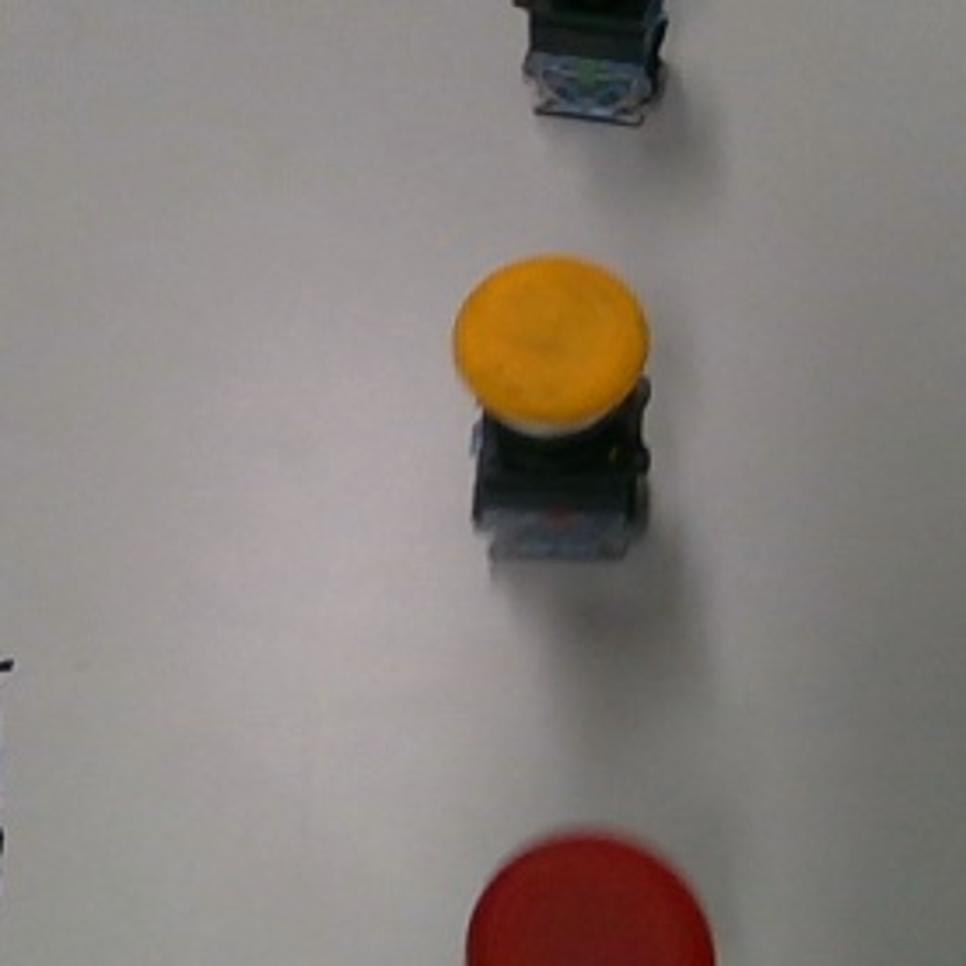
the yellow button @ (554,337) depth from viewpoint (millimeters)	266
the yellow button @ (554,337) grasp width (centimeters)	3.6
